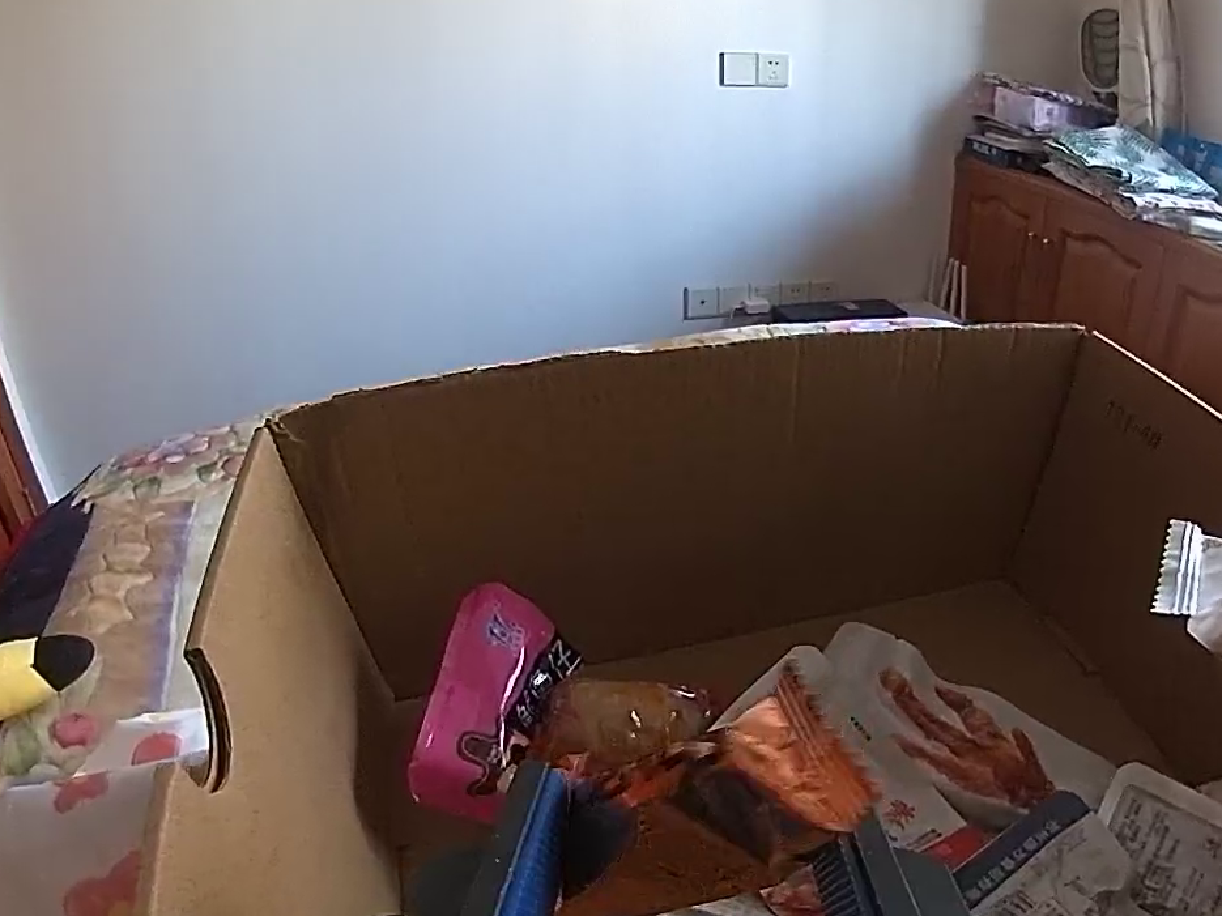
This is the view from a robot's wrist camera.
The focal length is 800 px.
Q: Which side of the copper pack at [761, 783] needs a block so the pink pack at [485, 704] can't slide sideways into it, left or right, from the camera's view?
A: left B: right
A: A
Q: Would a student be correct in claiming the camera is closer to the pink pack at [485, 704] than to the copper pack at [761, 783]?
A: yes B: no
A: B
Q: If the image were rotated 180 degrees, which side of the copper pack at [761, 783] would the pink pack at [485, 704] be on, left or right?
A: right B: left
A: A
